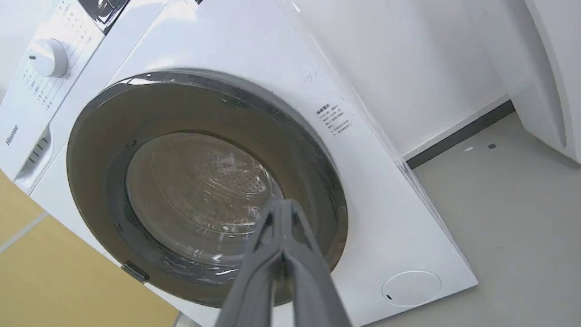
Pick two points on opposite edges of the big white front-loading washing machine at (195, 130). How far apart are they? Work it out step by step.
Physical size ≈ 82.2 cm
Endpoints: (48, 18), (421, 303)
Size in pixels = √((421 - 48)² + (303 - 18)²) = 469 px
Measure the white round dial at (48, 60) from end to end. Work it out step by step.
Physical size ≈ 5.2 cm
Endpoints: (48, 39), (48, 76)
Size in pixels = 76 - 39 = 37 px
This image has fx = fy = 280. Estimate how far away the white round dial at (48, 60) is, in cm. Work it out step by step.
Distance from the camera = focal length × physical size / size in pixels = 280 × 5.2 / 37 = 39.4 cm
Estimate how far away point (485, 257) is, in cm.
59.0
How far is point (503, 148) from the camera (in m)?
0.76
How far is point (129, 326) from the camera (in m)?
1.09
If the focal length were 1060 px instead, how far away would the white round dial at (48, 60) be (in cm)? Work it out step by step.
Distance from the camera = focal length × physical size / size in pixels = 1060 × 5.2 / 37 = 149.0 cm
